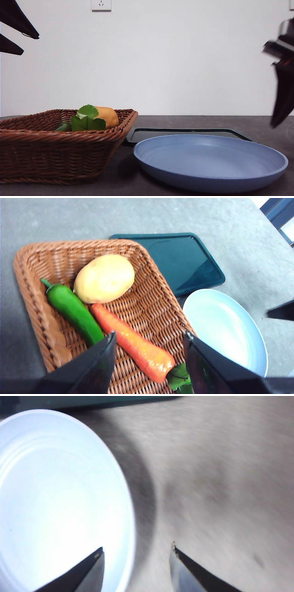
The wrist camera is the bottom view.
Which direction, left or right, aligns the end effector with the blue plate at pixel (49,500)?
left
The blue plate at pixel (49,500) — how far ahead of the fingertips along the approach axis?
around 10.3 cm
